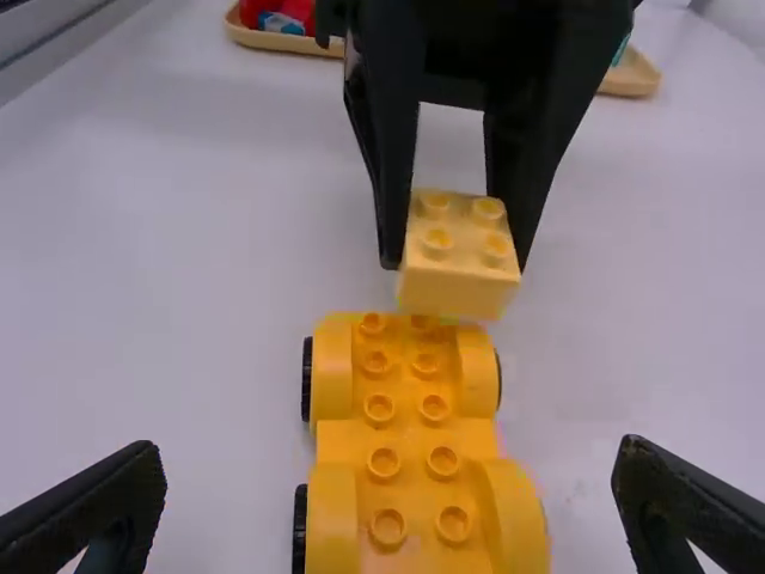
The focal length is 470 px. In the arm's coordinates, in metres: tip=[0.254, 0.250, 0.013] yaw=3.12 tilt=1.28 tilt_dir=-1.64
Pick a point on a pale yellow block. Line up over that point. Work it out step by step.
Pale yellow block: pixel (459, 257)
Where the gripper would land: (368, 522)
Gap right in the image: about 0.019 m
Gap up in the image: about 0.057 m
Image right, in the arm's axes = (cos(yaw), sin(yaw)) = (cos(3.12), sin(3.12)) = (-1.000, 0.022)
Image up, in the arm's axes = (-sin(yaw), cos(yaw)) = (-0.022, -1.000)
Move = gap right * image right + gap up * image up = 0.019 * (-1.000, 0.022) + 0.057 * (-0.022, -1.000) = (-0.020, -0.057) m
New position = tip + move = (0.254, 0.250) + (-0.020, -0.057) = (0.234, 0.193) m
Distance to move = sqrt((-0.020)^2 + (-0.057)^2) = 0.060 m
Lined up to begin with (within 0.02 m)? 0.060 >= 0.02, so no
